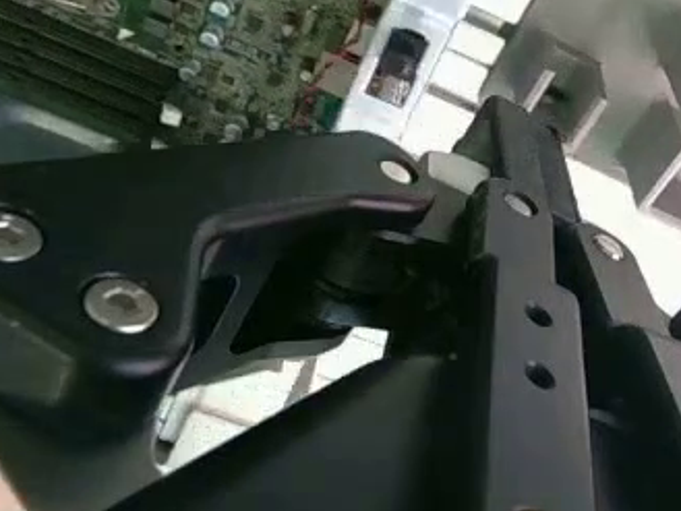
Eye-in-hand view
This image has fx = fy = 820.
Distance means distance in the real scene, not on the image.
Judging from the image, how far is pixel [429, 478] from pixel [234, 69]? 310 mm.
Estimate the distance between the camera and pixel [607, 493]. 84 mm.
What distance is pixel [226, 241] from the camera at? 96 mm.
